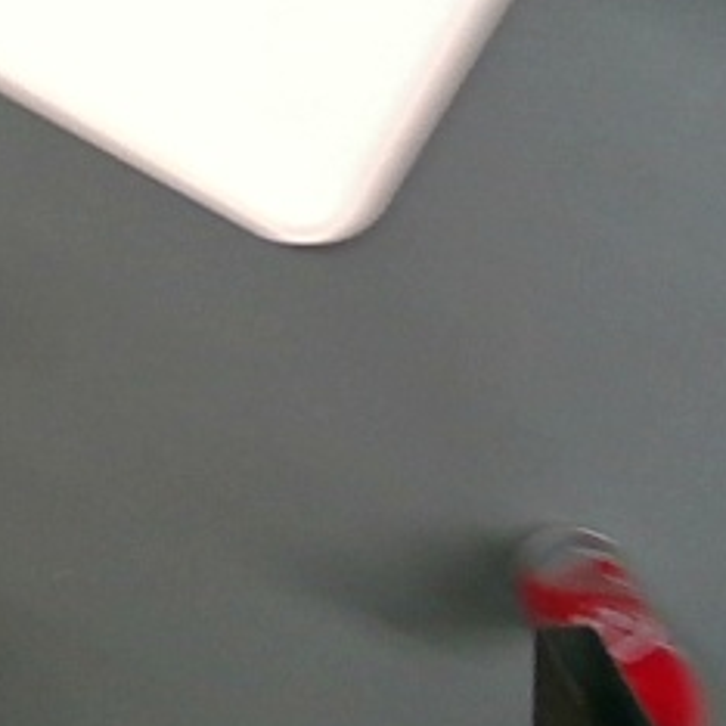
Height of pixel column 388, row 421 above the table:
0cm.
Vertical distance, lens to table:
54cm.
